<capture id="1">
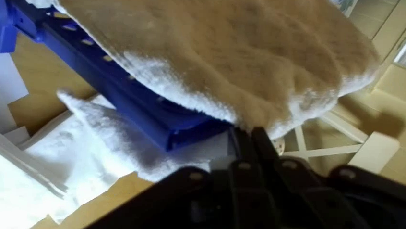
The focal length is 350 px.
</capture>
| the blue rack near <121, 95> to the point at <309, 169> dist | 104 mm |
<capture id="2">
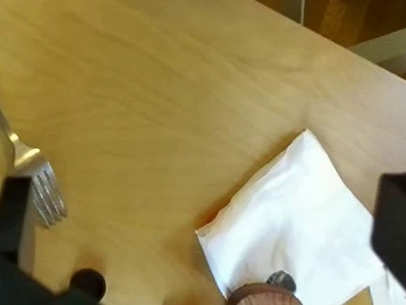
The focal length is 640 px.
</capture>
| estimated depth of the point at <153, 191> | 564 mm |
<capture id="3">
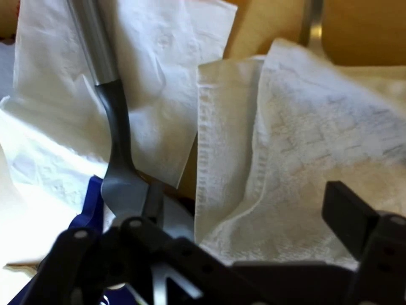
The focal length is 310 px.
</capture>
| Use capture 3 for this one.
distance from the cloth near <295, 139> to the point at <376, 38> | 75 mm |
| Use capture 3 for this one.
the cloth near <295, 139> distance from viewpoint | 183 mm |
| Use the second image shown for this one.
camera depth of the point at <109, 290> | 552 mm |
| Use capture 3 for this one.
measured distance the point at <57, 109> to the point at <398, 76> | 250 mm |
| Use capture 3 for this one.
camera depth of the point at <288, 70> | 166 mm |
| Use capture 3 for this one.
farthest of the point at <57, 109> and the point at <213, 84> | the point at <57, 109> |
